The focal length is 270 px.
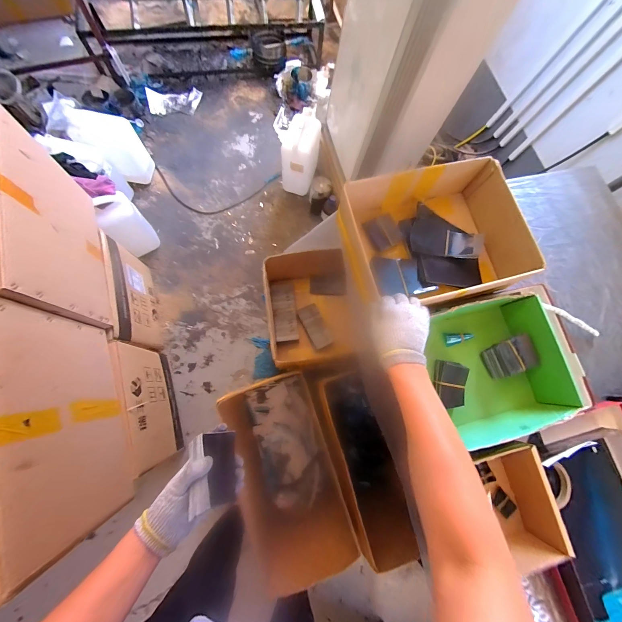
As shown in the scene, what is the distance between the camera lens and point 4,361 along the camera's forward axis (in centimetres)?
52.6

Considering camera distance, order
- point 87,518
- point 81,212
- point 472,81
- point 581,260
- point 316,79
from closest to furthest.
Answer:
point 87,518 < point 581,260 < point 81,212 < point 472,81 < point 316,79

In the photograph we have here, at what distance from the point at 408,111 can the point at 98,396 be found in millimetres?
1362

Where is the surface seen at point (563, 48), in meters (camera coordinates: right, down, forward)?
(1.009, -1.047, 1.067)

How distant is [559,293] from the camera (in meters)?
0.669

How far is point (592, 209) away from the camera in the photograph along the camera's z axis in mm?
750

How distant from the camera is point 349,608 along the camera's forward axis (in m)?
1.116

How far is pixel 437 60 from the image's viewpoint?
844mm

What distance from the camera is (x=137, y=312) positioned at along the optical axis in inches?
42.68

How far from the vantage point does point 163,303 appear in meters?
1.327

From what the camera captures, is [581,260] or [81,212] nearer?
[581,260]

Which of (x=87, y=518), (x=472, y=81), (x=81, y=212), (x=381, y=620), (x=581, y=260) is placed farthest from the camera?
(x=472, y=81)

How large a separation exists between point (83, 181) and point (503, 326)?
5.019 ft

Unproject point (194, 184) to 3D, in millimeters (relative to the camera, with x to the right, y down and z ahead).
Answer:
(-665, -723, 1533)

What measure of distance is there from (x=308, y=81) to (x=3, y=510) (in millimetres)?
2309

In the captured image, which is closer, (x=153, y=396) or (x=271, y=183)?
(x=153, y=396)

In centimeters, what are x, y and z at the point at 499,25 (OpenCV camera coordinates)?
(57.5, -86.9, 81.6)

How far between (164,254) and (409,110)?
1.260 m

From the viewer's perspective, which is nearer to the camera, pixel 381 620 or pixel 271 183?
pixel 381 620

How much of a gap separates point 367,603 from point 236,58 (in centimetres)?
313.8

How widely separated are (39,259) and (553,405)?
4.075 ft

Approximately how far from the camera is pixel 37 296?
0.631m

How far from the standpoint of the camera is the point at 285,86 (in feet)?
5.787
